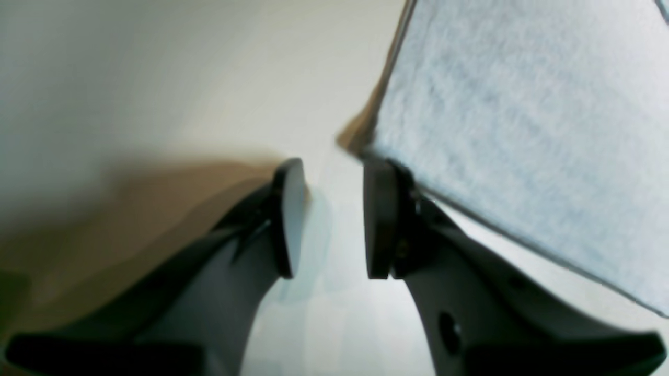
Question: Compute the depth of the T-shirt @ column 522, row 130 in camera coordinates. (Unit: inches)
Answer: Around 7.6in.

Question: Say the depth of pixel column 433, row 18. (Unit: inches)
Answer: About 7.1in from the camera.

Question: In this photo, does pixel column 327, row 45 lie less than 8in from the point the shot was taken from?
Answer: Yep

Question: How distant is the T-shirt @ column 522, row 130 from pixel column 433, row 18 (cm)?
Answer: 9.6cm

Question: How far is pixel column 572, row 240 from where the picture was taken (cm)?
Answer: Somewhere near 19.4cm.

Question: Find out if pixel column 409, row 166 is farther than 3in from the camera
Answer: Yep

